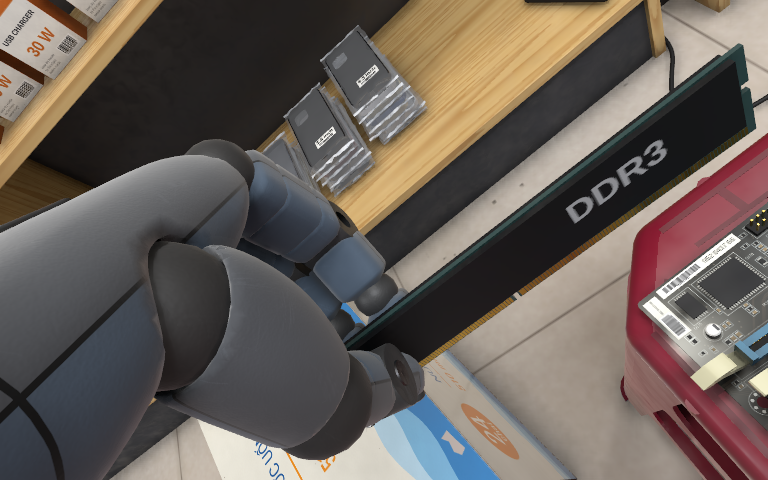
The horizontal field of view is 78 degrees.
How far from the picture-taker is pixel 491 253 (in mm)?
127

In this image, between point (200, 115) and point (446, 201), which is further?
point (200, 115)

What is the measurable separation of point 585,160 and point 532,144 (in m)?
0.685

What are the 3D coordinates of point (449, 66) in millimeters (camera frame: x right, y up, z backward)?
(106, 280, -760)

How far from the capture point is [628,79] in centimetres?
73.7

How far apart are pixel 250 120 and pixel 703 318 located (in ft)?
2.897

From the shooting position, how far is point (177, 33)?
76.8 centimetres

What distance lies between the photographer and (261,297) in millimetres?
75

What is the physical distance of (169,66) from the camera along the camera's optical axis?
2.621ft

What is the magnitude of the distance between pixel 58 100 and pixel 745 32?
918 millimetres

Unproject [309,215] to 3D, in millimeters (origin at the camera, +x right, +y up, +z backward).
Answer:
(-20, 7, -128)

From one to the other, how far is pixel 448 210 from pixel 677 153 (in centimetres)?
68.0

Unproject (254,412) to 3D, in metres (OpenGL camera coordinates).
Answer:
(-0.021, -0.028, -0.077)

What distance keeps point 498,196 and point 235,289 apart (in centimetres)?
75.1

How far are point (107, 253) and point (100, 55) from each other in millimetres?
613

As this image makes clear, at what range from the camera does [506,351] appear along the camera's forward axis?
0.683 m

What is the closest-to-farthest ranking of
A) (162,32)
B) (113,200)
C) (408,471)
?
1. (113,200)
2. (408,471)
3. (162,32)

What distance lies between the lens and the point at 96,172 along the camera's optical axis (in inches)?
34.67

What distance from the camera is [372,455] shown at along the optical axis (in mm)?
452

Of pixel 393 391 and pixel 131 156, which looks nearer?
pixel 393 391

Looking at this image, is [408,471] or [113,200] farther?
[408,471]

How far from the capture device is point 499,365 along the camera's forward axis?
2.235 feet

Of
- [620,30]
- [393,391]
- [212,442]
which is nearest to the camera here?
[393,391]
